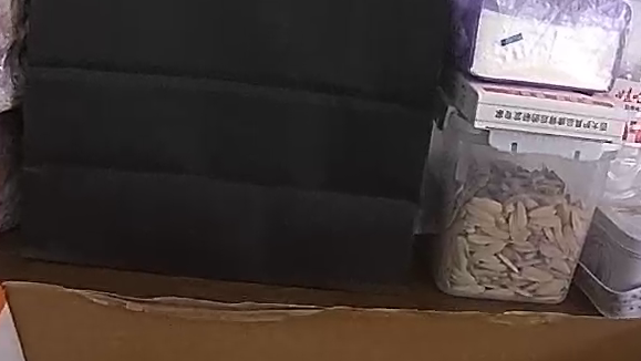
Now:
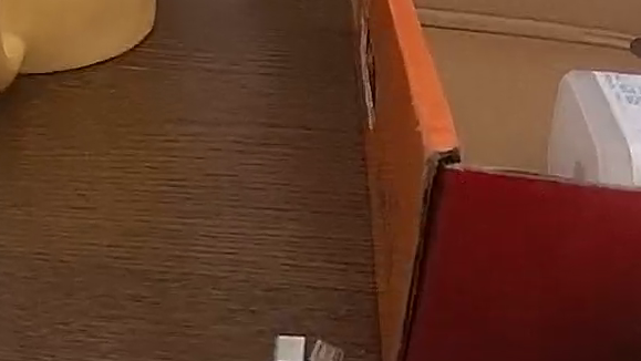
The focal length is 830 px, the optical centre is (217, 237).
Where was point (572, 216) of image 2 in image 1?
out of view
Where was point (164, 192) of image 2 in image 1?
out of view
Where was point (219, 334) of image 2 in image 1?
out of view
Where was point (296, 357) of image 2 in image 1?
out of view
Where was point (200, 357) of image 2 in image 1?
out of view
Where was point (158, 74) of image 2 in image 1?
out of view
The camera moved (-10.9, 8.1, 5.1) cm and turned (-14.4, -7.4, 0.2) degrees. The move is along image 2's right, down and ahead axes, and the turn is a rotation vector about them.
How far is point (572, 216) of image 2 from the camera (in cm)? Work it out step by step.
Match in image 1: out of view, so can't triangulate
Depth by eye ≈ 13.6 cm
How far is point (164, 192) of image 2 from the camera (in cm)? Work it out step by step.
Match in image 1: out of view, so can't triangulate
Depth by eye ≈ 25.2 cm
